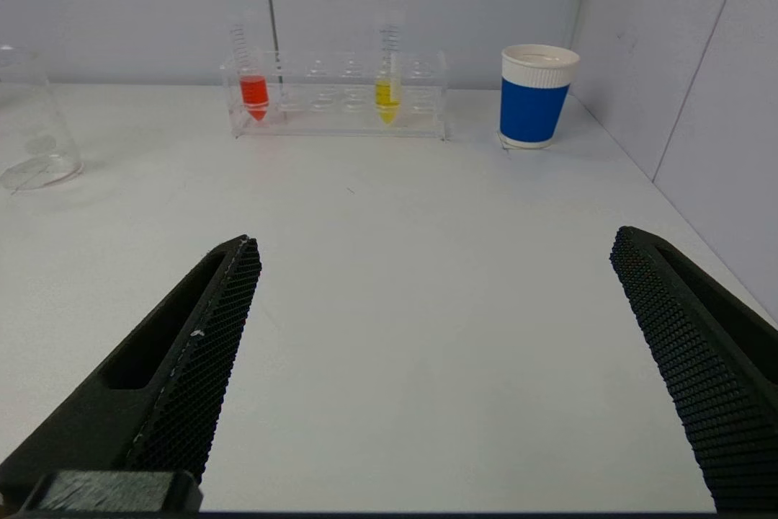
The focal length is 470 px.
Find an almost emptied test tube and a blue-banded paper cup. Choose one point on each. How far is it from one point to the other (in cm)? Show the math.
Almost emptied test tube: pixel (253, 87), depth ≈ 49.9 cm
Blue-banded paper cup: pixel (538, 65), depth ≈ 44.5 cm
Difference across the image ≈ 28.8 cm
Depth difference = 49.9 − 44.5 = 5.4 cm
Straight-line distance = √(difference across the image² + depth difference²) = √(28.8² + 5.4²) = 29.3 cm
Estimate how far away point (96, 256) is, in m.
0.35
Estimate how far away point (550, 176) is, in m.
0.46
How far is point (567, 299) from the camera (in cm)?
32.2
